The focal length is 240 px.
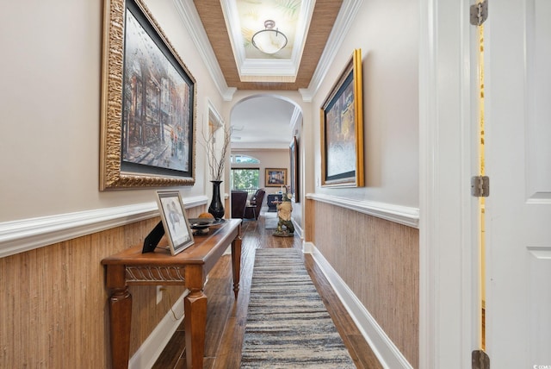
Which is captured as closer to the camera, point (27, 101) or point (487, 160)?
point (27, 101)

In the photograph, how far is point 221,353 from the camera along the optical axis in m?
1.54

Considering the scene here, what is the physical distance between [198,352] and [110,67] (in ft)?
4.13

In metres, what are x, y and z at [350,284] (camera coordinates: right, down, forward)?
(0.63, 0.83, 2.02)

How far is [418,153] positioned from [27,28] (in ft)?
4.80

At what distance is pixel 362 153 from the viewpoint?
1.74 m

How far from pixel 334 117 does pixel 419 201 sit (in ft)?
5.13

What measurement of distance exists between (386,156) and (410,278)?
68 centimetres

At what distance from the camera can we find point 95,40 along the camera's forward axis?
98 centimetres

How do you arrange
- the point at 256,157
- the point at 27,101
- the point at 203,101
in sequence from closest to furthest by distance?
the point at 27,101
the point at 203,101
the point at 256,157

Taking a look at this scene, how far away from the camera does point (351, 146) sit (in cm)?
192

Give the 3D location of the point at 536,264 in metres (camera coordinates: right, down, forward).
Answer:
(1.04, 0.32, 0.97)

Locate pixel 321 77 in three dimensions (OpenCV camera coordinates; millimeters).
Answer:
(589, -1371, 3107)

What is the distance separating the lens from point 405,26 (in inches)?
49.0

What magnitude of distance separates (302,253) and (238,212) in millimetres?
3744

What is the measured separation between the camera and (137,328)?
1.30 metres

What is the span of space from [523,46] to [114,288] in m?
1.96

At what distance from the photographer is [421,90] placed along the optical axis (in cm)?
108

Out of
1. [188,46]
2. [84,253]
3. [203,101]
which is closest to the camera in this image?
[84,253]

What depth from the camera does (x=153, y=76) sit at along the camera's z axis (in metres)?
1.42

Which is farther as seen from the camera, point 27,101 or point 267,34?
point 267,34

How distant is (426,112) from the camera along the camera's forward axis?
3.46 feet

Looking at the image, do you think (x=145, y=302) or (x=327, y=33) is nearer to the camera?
(x=145, y=302)
